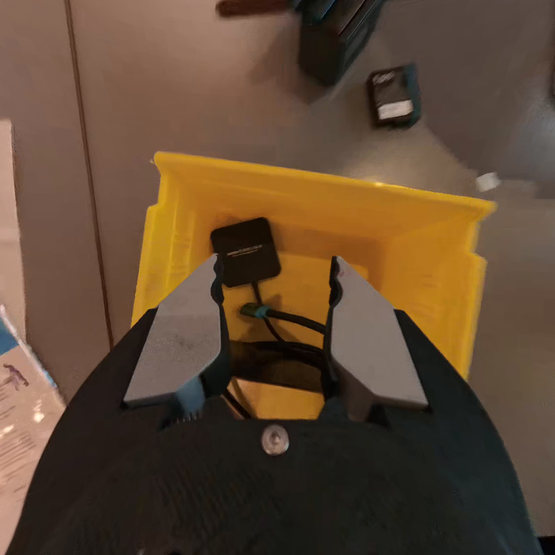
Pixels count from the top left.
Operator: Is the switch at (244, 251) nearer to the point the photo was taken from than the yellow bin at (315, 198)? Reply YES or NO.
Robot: NO
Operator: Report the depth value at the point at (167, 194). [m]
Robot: about 0.159 metres
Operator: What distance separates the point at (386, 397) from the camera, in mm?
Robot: about 62 millimetres
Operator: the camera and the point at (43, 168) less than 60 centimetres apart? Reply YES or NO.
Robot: YES
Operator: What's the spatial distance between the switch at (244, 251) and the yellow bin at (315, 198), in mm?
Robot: about 93 millimetres
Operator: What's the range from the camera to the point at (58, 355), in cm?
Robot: about 25.5 centimetres
